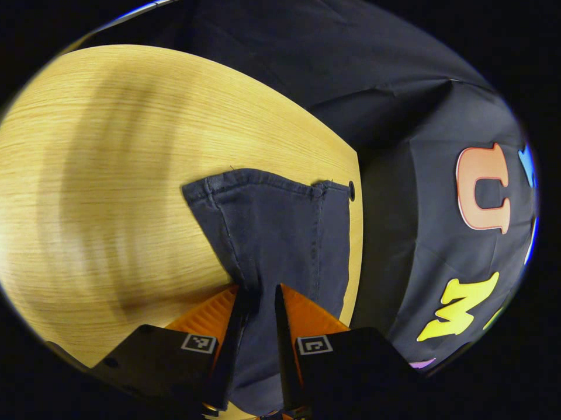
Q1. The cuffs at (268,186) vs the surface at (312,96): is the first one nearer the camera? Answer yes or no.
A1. Yes

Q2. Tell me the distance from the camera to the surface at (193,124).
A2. 11.3 centimetres

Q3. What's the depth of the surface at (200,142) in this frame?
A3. 11.9 centimetres

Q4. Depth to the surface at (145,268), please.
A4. 8.6 centimetres

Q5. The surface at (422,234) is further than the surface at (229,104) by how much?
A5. 28.6 centimetres

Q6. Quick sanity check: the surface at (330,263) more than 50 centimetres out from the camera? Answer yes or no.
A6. No

